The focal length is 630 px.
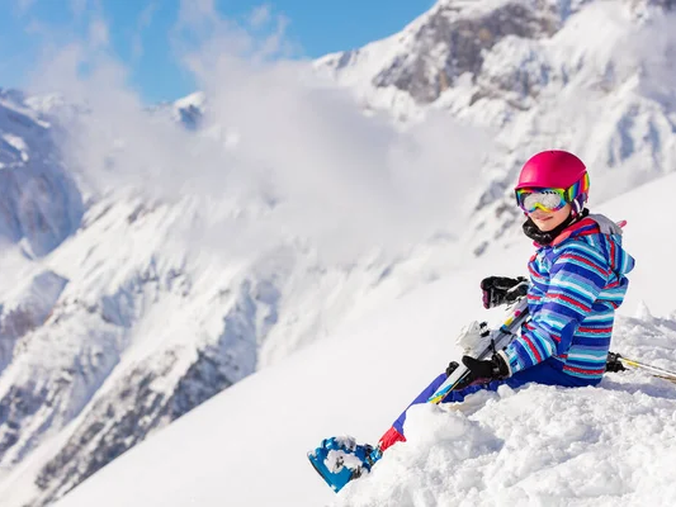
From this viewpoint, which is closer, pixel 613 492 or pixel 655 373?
pixel 613 492

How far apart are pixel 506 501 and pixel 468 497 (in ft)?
0.72

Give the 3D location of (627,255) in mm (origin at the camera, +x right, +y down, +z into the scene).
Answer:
(2124, 14, 4610)

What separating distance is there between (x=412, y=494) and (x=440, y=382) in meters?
1.34

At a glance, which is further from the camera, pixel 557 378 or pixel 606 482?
pixel 557 378

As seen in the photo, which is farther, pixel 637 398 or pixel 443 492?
pixel 637 398

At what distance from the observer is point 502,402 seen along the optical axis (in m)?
4.04

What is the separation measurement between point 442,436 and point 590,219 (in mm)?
2061

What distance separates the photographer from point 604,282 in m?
4.41

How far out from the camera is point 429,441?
3.60m

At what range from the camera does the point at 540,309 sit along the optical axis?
440 cm

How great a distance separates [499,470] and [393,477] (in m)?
0.57

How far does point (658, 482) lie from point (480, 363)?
1478mm

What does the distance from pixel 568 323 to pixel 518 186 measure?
114 centimetres

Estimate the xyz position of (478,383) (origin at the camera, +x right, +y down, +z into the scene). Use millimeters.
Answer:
(1005, 927, 4485)

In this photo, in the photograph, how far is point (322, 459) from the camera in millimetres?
4059

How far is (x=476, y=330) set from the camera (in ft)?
15.0

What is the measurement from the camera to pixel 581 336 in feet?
15.0

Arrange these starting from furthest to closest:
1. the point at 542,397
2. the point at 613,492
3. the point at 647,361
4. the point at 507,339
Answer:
the point at 647,361 → the point at 507,339 → the point at 542,397 → the point at 613,492

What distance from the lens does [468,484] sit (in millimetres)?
3333

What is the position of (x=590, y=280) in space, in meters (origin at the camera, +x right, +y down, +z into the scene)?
(1.74, 0.19, 4.33)

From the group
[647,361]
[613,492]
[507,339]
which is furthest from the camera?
[647,361]

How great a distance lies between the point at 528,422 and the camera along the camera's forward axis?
370 cm
